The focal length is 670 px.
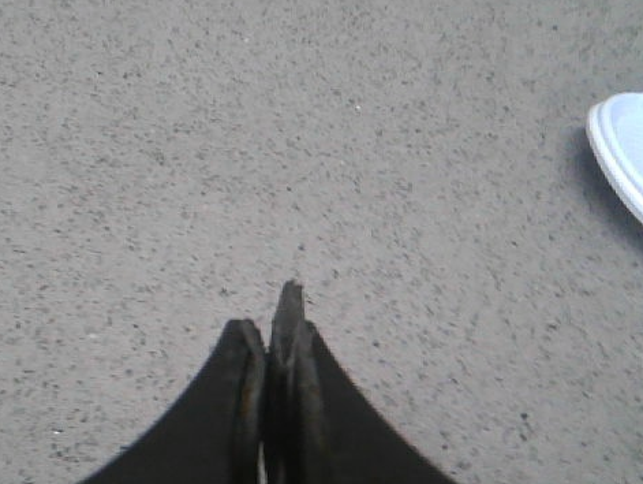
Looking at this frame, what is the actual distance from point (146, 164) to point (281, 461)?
0.245m

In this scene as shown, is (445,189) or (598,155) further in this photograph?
(445,189)

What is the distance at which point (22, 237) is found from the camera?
30.0 cm

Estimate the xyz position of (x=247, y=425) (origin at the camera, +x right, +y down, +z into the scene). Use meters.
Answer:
(-0.010, 0.025, 0.092)

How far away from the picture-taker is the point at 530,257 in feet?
0.996

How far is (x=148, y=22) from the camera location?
0.383 meters

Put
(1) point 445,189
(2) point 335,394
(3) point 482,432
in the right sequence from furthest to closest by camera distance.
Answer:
1. (1) point 445,189
2. (3) point 482,432
3. (2) point 335,394

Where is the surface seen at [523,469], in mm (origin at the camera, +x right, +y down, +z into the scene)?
(73, 82, 254)

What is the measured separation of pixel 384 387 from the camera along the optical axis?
26.8cm

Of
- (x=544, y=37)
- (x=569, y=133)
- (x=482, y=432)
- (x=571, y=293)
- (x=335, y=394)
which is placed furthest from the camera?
(x=544, y=37)

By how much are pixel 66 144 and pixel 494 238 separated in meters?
0.214

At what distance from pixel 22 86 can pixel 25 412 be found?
0.184 meters

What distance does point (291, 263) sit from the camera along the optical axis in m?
0.298

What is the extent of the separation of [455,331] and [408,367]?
26mm

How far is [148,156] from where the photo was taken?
1.078 ft

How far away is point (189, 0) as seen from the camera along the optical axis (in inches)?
15.56

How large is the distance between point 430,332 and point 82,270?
153 mm

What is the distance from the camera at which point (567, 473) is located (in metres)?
0.254

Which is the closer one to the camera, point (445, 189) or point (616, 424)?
point (616, 424)

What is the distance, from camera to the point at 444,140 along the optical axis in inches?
13.38

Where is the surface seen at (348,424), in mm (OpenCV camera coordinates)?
(3, 23, 86)

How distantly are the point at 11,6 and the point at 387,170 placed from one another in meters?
0.249

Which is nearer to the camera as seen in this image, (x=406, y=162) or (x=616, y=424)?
(x=616, y=424)
